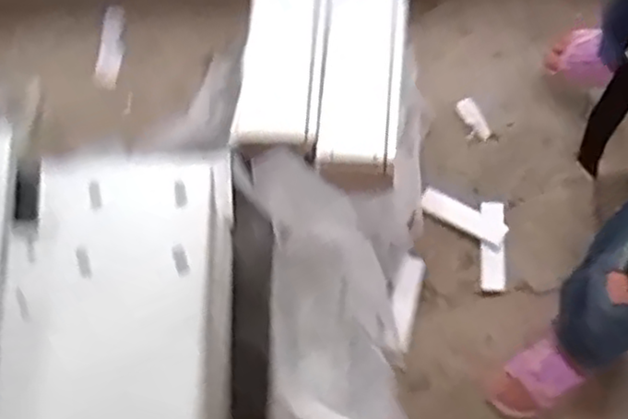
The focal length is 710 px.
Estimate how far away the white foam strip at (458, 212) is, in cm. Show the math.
Endpoints: (421, 206), (506, 226)
Actual size ≈ 15.6 cm
Size in the image = sqrt((506 - 421)^2 + (226 - 206)^2) = 87 px
Distance = focal length * actual size / size in the image = 710 * 15.6 / 87 = 127.3 cm
